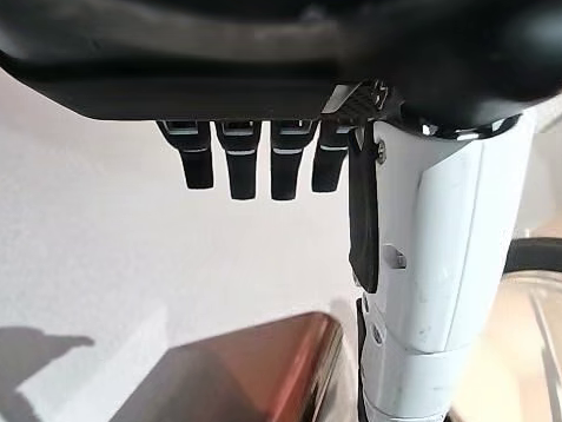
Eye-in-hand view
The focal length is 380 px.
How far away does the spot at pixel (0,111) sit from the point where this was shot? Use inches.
23.8 in
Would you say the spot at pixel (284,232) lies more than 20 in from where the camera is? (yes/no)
yes
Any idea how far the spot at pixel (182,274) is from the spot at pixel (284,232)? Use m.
0.343 m
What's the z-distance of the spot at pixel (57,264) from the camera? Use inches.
22.5 in
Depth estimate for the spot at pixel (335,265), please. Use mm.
1098 mm
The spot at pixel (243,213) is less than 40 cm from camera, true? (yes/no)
no
